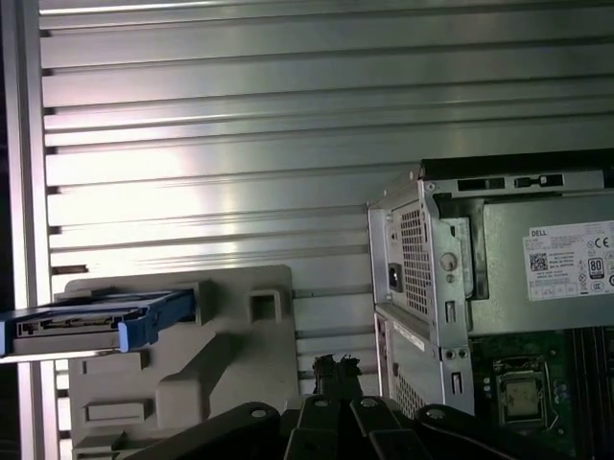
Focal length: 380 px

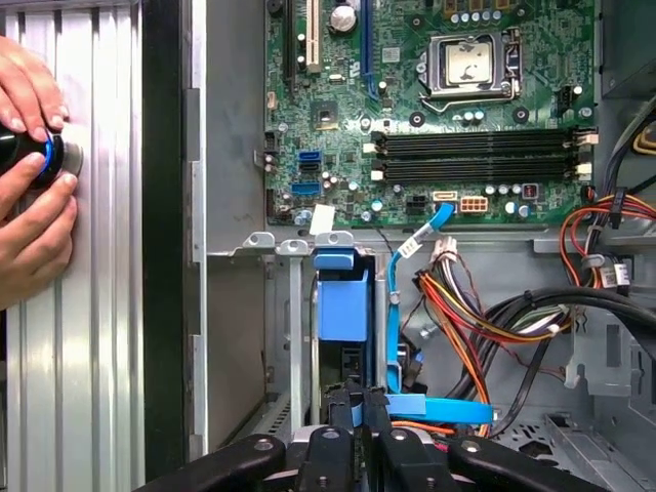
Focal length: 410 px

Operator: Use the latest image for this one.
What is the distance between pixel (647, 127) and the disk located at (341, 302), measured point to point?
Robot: 255 millimeters
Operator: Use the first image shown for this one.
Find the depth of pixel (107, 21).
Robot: 381 millimeters
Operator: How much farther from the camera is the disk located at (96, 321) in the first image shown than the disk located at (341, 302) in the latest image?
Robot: 36 millimeters
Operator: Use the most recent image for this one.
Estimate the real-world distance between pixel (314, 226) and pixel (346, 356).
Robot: 107 millimeters
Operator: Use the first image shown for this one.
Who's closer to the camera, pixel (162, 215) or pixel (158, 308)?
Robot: pixel (158, 308)
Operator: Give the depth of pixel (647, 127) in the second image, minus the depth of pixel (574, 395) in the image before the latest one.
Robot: -82 millimeters
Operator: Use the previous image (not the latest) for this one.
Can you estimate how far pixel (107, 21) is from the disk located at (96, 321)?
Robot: 323 millimeters
